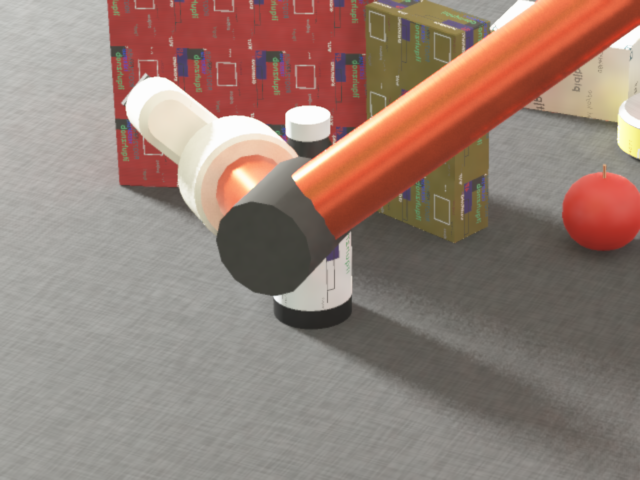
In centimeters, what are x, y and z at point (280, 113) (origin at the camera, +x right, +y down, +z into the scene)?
(-3.1, -9.8, 178.3)

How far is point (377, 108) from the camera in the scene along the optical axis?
5.703ft

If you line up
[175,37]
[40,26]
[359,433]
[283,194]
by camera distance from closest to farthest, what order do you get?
[283,194]
[359,433]
[175,37]
[40,26]

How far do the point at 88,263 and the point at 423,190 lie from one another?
10.10 inches

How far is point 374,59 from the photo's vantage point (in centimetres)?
172.2

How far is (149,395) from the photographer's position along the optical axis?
60.57 inches

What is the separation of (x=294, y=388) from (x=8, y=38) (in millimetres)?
696

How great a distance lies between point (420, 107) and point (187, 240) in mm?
539

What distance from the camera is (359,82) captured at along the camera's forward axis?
176.2cm

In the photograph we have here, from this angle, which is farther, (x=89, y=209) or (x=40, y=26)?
(x=40, y=26)

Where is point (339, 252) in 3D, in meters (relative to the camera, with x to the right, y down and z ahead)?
(0.014, 0.009, 1.596)

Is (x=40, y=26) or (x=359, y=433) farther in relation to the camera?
(x=40, y=26)

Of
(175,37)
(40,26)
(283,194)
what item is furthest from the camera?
(40,26)

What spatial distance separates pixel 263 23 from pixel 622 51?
12.68 inches

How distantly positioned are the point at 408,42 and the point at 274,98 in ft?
0.45

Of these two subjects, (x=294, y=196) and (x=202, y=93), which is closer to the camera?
(x=294, y=196)

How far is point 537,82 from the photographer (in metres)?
1.23

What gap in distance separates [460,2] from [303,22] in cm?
45.7

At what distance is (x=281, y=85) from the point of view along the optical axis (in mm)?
1772

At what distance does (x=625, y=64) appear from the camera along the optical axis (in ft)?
6.21

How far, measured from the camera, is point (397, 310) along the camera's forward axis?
5.370 feet

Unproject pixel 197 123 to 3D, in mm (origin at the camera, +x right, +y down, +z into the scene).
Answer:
(-71, -68, 1342)

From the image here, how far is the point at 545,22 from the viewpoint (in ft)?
4.03
